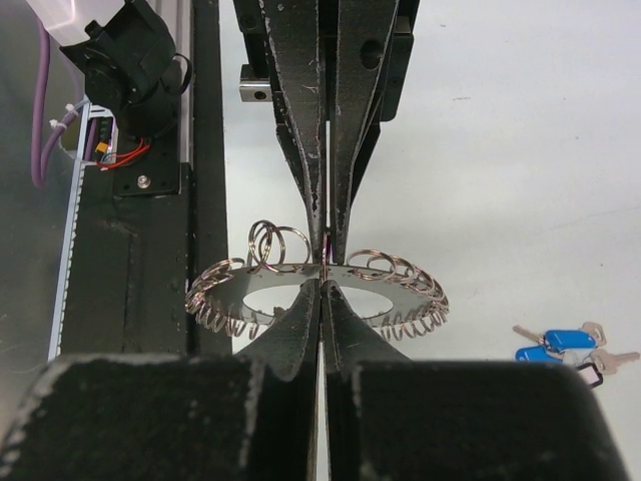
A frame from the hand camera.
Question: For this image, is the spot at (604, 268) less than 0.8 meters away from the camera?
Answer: yep

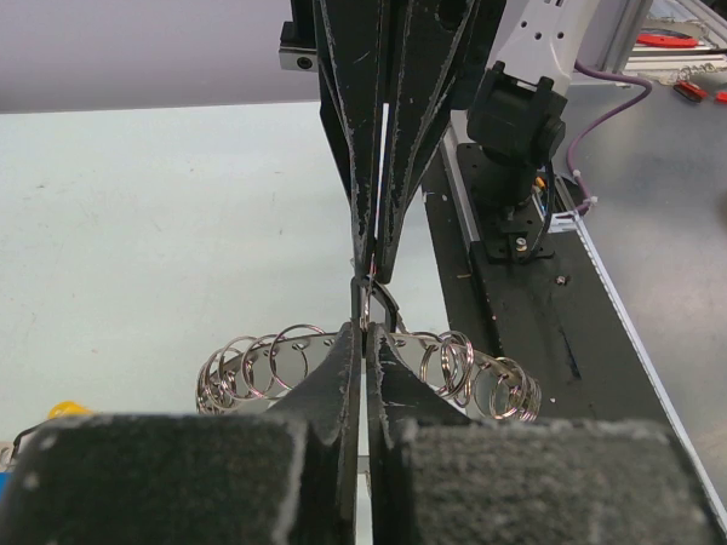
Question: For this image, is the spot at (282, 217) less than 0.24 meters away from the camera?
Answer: nope

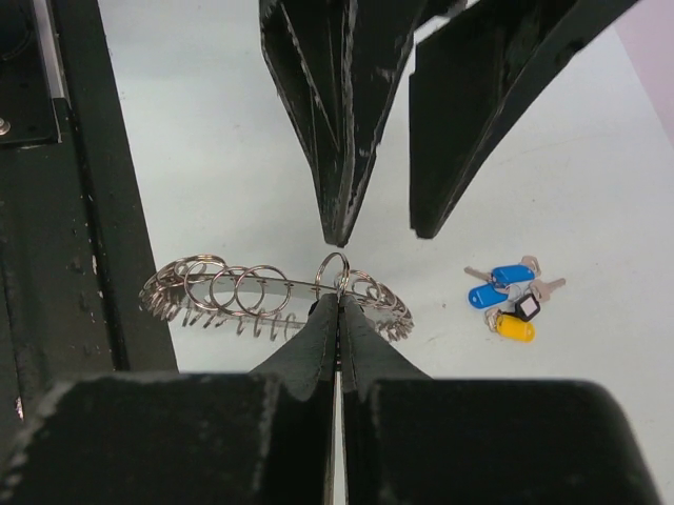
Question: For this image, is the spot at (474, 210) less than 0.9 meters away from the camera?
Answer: yep

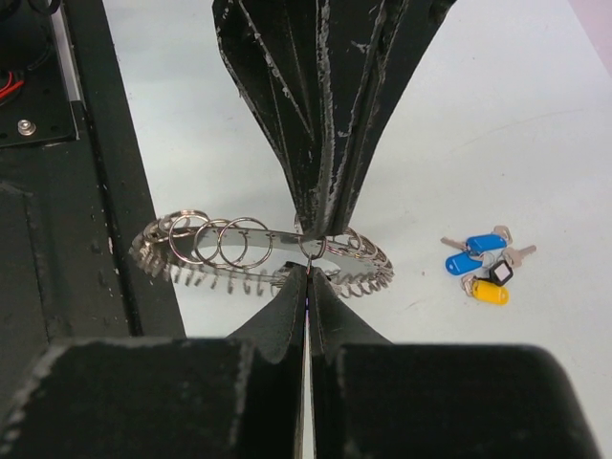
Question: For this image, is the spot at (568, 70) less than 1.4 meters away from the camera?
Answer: yep

